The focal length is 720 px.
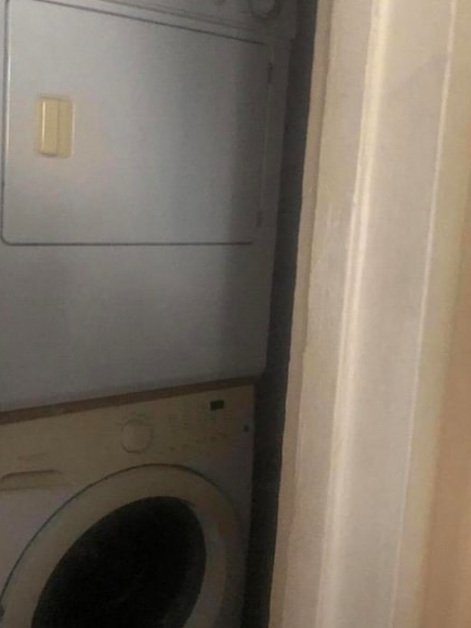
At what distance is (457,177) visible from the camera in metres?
0.61

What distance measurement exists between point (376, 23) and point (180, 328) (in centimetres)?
83

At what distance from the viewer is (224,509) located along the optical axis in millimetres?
1466

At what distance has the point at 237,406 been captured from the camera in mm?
1473

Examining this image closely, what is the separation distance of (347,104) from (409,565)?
420 millimetres

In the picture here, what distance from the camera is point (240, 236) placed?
139 cm

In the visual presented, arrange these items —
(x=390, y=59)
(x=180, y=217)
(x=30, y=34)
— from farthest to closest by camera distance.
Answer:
1. (x=180, y=217)
2. (x=30, y=34)
3. (x=390, y=59)

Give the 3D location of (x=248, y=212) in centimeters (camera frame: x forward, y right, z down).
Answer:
(139, 3, -20)

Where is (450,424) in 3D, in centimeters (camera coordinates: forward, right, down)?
(66, 20, 10)

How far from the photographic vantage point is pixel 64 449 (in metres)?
1.24

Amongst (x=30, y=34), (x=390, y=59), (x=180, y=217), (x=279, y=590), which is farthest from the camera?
(x=180, y=217)

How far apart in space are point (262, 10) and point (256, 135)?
8.9 inches

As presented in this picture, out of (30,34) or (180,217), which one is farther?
(180,217)

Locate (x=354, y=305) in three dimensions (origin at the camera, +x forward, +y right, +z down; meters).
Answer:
(0.64, 0.10, -0.01)

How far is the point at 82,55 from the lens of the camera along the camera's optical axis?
1119 millimetres

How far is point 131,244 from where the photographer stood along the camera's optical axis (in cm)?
124

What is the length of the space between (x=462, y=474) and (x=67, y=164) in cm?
77

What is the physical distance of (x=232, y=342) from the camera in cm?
143

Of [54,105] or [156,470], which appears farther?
[156,470]

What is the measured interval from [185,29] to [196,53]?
0.15 feet

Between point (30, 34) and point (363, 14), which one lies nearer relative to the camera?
point (363, 14)

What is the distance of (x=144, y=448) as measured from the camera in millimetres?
1337

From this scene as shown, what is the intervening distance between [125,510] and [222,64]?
0.85m
